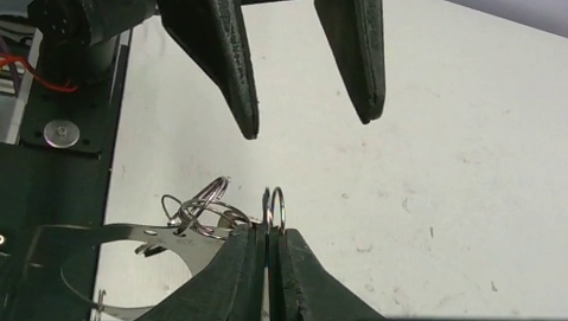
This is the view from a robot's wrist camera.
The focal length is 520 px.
Prompt: Which is closer to the camera if you compare pixel <528, 269> and pixel <55, 264>?
Response: Going with pixel <55, 264>.

Prompt: Which is closer to the camera if you compare pixel <52, 164> and pixel <395, 45>?
Response: Going with pixel <52, 164>.

Prompt: Which is closer to the camera if you compare pixel <422, 104> and pixel <223, 315>?
Response: Going with pixel <223, 315>.

Prompt: Find the depth of pixel <440, 75>. (Unit: cm)
Response: I'd say 70.7 cm.

